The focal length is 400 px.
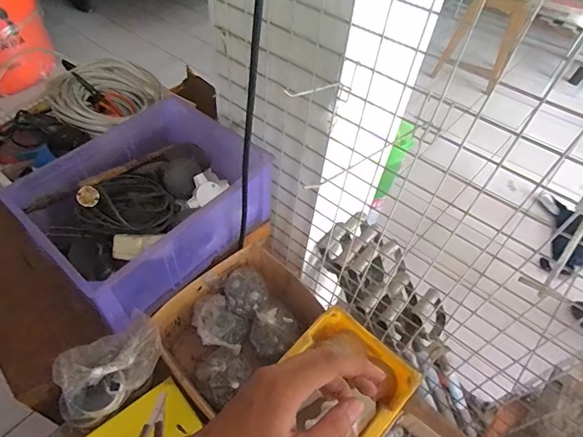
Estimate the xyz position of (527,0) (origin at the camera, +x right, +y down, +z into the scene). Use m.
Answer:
(1.296, -1.209, 2.408)

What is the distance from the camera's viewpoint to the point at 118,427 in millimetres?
677

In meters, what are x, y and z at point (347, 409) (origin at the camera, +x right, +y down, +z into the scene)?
(0.041, 0.145, 0.311)

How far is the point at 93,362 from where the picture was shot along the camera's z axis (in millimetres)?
620

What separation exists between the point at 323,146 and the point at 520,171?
1.823m

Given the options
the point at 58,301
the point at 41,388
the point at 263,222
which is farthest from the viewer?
the point at 263,222

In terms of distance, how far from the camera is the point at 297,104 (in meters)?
0.726

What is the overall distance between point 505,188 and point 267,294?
179.7 centimetres

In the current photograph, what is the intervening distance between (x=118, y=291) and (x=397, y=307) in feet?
2.424

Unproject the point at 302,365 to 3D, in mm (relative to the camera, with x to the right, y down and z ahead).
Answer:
(8, 112, 308)

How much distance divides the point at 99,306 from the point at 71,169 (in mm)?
318

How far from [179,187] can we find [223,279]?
0.226 metres

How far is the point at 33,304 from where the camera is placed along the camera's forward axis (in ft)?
2.334

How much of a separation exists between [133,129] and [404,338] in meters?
0.853

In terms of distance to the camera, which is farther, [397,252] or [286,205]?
[397,252]

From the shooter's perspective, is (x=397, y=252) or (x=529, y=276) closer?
(x=397, y=252)

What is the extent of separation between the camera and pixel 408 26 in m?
0.791

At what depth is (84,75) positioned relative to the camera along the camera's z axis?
0.928 m

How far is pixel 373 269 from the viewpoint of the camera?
3.572 ft

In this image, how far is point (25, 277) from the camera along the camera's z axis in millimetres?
750

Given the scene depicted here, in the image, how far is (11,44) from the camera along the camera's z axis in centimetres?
213.3

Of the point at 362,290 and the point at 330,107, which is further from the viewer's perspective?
the point at 362,290

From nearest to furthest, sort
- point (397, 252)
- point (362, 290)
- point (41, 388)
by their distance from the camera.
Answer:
1. point (41, 388)
2. point (362, 290)
3. point (397, 252)
